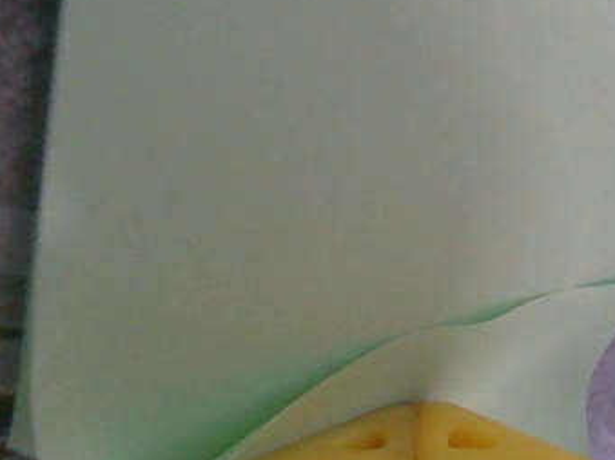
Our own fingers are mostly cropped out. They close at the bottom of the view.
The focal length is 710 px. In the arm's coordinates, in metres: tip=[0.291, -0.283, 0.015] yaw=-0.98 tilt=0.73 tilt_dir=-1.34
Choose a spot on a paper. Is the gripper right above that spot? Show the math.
Paper: pixel (423, 13)
Going straight down, the gripper lands at: (403, 437)
Gap right in the picture: about 0.002 m
Gap up in the picture: about 0.060 m
Picture right, in the arm's axes = (cos(yaw), sin(yaw)) = (cos(-0.98), sin(-0.98)) = (0.557, -0.830)
Picture up, in the arm's axes = (-sin(yaw), cos(yaw)) = (0.830, 0.557)
Move = gap right * picture right + gap up * picture up = 0.002 * (0.557, -0.830) + 0.060 * (0.830, 0.557) = (0.051, 0.032) m
Goal = tip + move = (0.291, -0.283) + (0.051, 0.032) = (0.342, -0.251) m
Distance to move = sqrt(0.051^2 + 0.032^2) = 0.060 m
Lined up (within 0.02 m)? 0.060 >= 0.02, so no
